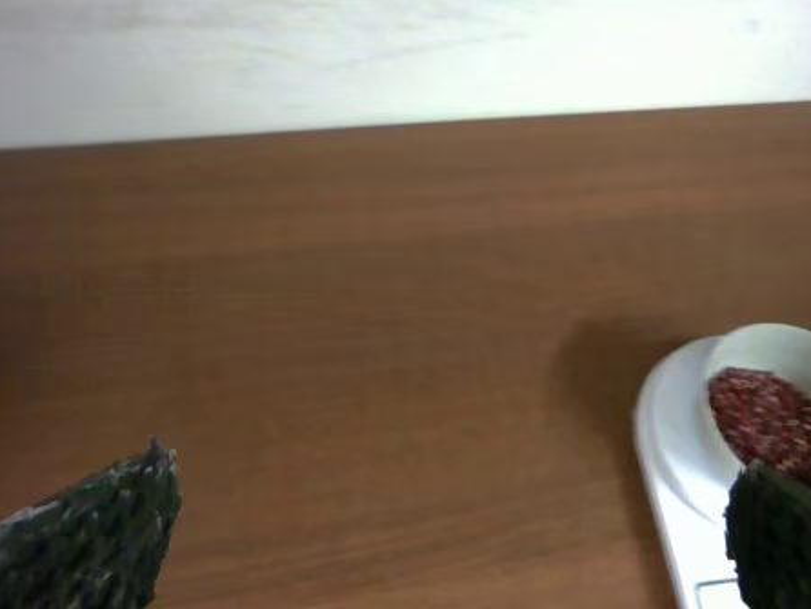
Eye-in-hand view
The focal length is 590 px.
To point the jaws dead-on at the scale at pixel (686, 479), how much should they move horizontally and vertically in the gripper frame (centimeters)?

14.4 cm to the right / 20.8 cm down

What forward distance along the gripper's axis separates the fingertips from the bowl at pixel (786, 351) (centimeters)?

27.3 cm

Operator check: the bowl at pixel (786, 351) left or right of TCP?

right

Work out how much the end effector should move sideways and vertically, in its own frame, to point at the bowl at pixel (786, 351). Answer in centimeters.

22.3 cm to the right / 14.9 cm down

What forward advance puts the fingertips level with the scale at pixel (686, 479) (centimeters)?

21.4 cm

